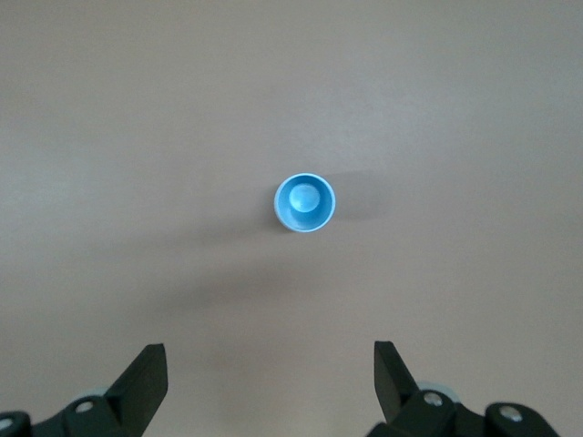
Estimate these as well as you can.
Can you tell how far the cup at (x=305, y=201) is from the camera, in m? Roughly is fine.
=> 0.57 m
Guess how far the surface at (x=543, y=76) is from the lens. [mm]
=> 534 mm
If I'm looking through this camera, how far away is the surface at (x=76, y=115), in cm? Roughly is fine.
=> 56 cm
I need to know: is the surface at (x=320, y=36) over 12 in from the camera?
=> yes
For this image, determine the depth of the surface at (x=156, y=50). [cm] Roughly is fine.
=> 55 cm
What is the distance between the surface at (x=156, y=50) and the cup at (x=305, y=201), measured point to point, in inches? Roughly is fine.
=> 13 in
